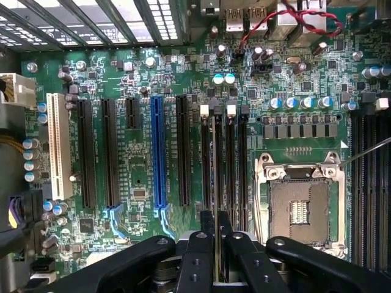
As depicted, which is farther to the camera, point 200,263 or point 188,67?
point 188,67

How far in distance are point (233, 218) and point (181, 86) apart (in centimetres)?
11.9

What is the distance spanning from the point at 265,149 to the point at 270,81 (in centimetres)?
5.6

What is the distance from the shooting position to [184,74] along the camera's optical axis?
0.654 feet

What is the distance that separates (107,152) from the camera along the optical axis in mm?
193

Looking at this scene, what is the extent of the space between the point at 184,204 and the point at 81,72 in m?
0.141

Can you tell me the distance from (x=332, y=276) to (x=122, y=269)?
0.238ft

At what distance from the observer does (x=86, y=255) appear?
209 millimetres

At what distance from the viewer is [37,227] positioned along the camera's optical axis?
0.649 feet

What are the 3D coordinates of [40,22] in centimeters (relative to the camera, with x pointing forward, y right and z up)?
(16.8, -10.9, 8.9)

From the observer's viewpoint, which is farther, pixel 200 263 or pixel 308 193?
pixel 308 193

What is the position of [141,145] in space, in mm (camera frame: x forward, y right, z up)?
(203, -45, 4)

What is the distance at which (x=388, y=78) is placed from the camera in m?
0.195

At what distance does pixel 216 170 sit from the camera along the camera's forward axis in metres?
0.193

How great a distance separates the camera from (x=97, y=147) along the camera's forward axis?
20.3 cm

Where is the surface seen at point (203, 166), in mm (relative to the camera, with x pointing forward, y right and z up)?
(200, 7, -14)

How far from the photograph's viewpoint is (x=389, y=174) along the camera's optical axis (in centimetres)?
19.9

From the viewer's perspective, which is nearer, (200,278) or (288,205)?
(200,278)

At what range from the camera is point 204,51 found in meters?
0.198

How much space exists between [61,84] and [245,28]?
0.160 m

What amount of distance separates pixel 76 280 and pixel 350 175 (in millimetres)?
211
